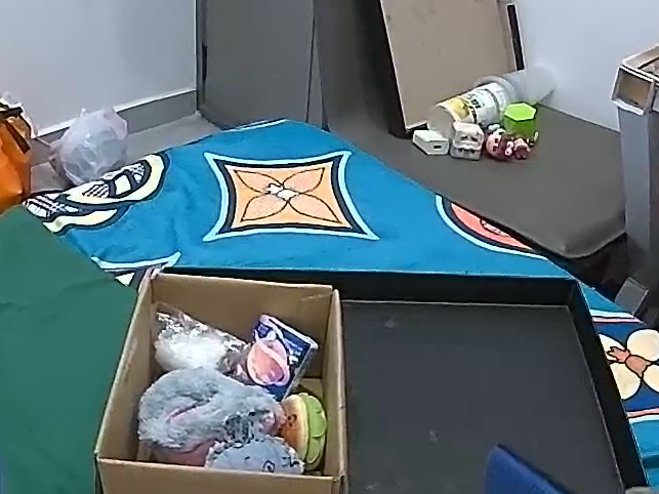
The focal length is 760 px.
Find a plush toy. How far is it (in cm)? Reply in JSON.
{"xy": [190, 412], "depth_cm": 51.5}
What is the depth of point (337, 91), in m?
1.095
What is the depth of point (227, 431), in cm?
50.4
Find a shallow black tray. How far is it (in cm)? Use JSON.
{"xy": [457, 366], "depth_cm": 65.2}
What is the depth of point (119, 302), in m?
0.738
